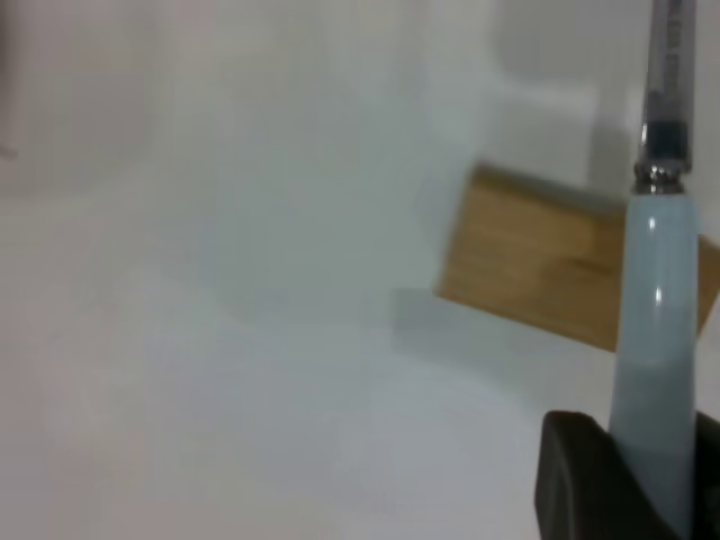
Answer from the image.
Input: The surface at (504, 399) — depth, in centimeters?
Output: I'd say 22.0 centimeters.
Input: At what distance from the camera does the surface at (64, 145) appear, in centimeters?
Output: The camera is 22.3 centimeters from the surface at (64, 145).
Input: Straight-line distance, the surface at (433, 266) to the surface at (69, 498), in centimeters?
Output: Roughly 17.1 centimeters.
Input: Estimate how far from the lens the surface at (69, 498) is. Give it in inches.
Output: It's roughly 10.5 inches from the lens.
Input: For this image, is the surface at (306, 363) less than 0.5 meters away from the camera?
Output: Yes
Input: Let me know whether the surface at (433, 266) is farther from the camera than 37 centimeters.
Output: No
